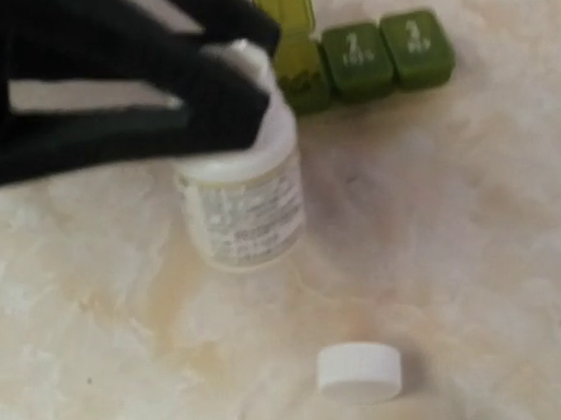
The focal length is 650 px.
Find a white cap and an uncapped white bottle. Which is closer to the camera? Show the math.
White cap: pixel (359, 372), depth: about 20.0 cm
Uncapped white bottle: pixel (242, 195), depth: about 15.9 cm
Comparison: 15.9 < 20.0
Answer: uncapped white bottle
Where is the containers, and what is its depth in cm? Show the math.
Position in the image: (359, 58)
Edge pixels: (330, 70), (387, 51)
Apparent size = sqrt((387 - 330)^2 + (70 - 51)^2) = 60 px
Actual size: about 2.8 cm
Depth = focal length * actual size / apparent size = 650 * 2.8 / 60 = 30.3 cm
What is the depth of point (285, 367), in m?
0.231
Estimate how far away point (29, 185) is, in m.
0.299
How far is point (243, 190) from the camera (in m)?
0.159
